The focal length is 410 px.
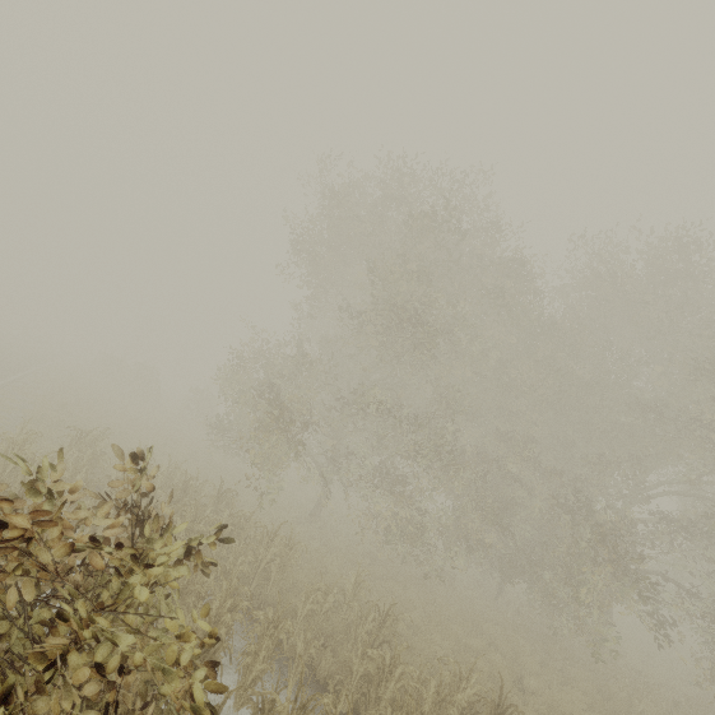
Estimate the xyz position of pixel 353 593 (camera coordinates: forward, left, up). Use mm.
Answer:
(10341, 101, -6138)

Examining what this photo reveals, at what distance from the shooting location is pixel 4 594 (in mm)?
3315

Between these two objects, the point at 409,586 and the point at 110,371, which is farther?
the point at 110,371

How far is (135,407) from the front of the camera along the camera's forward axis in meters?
31.6

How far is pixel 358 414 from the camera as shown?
16.4m

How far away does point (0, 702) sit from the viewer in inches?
90.6

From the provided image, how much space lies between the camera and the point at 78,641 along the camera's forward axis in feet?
9.53

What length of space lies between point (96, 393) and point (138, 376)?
723cm

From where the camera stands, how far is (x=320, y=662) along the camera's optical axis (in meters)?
8.48

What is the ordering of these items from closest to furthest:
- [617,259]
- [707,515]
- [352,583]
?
[352,583]
[707,515]
[617,259]

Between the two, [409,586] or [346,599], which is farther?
[409,586]

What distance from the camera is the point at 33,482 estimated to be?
3479 millimetres

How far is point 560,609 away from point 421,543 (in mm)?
5930

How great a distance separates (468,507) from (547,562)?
483 cm

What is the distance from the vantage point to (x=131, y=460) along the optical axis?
3.96m

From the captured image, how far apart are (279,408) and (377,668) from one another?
28.9ft

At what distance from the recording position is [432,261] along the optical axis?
54.0 ft

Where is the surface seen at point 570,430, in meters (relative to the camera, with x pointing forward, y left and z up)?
(17.89, -9.34, -3.23)

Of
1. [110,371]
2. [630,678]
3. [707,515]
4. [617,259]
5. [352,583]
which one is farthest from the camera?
[110,371]

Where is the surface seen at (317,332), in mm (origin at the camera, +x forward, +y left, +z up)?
(29694, 2878, 1784)

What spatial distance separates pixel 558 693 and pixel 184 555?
13103 mm

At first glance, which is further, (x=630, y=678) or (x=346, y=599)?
(x=630, y=678)
